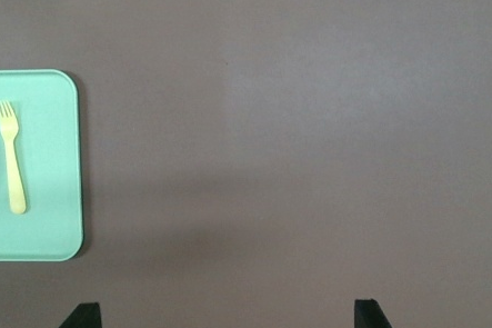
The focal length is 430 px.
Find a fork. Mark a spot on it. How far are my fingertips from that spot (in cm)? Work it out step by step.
Where the fingertips would meet: at (228, 307), depth ≈ 16.4 cm
Fork: at (6, 115), depth ≈ 59.7 cm
Ahead = object depth - fingertip depth = 59.7 - 16.4 = 43.3 cm
Right of the fingertips ≈ -34.0 cm
Down from the fingertips ≈ -11.0 cm
Straight-line distance = √(ahead² + right² + down²) = √(43.3² + (-34.0)² + (-11.0)²) = 56.1 cm
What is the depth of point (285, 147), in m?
0.59
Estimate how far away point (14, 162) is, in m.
0.60
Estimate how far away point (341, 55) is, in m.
0.57
